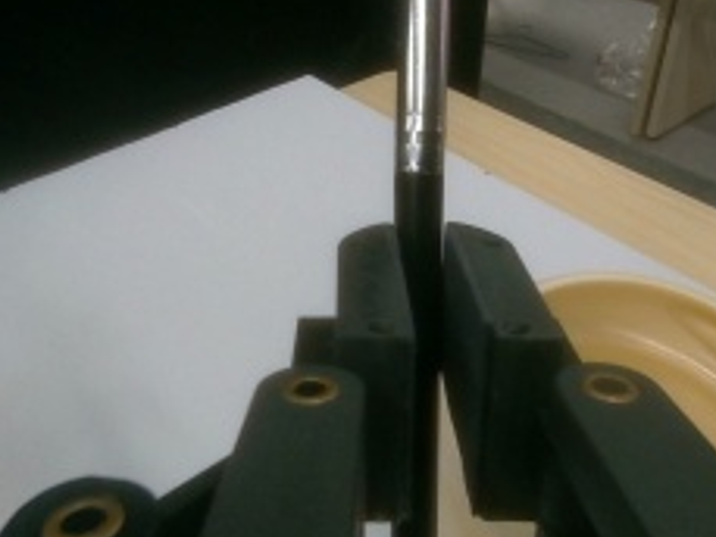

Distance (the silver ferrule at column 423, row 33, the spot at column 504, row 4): 2.579 metres
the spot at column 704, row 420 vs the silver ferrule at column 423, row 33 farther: the spot at column 704, row 420
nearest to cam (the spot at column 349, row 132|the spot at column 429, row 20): the spot at column 429, row 20
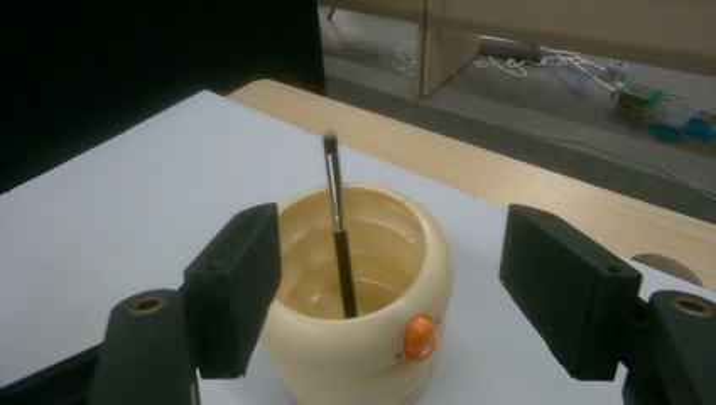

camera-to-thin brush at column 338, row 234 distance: 0.193 metres
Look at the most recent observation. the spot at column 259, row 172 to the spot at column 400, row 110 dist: 1.440 metres
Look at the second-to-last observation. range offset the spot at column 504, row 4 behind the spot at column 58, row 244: 2.039 metres
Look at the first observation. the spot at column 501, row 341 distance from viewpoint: 0.073 metres
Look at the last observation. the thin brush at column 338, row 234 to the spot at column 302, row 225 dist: 0.024 metres
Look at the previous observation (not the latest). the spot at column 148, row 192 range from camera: 0.433 metres
